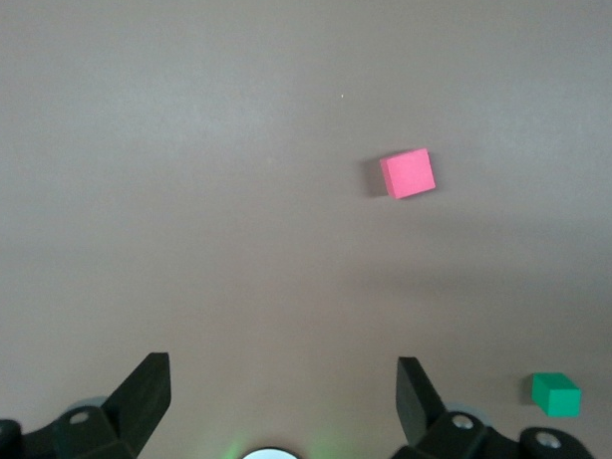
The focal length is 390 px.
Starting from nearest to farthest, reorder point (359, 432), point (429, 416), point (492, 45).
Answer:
point (429, 416)
point (492, 45)
point (359, 432)

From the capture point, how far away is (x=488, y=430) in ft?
0.35

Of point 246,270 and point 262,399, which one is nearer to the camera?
point 246,270

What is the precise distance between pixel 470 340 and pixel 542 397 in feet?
0.48

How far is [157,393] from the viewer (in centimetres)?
14.0

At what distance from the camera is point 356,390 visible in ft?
2.25

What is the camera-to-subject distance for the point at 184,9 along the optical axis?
0.58 m

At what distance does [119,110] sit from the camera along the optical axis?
2.018 feet

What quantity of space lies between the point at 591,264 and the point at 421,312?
11.33 inches

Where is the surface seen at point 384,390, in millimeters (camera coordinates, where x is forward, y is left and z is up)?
(684, -140, -289)

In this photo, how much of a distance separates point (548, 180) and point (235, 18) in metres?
0.55

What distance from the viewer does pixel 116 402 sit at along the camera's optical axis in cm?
11.5

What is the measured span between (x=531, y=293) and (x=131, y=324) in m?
0.69

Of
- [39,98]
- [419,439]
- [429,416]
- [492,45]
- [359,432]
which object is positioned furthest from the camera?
[359,432]

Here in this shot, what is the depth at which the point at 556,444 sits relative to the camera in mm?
92

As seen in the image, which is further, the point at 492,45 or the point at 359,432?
the point at 359,432

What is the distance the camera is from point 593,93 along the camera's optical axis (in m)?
0.58

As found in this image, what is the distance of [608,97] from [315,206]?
0.47 m

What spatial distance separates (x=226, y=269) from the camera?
65.6 cm

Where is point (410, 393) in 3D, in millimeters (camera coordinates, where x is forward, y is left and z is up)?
(130, -35, -56)

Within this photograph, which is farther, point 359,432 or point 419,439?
point 359,432

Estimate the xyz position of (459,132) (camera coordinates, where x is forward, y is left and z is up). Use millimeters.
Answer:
(599, -240, 151)

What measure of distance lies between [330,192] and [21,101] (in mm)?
518
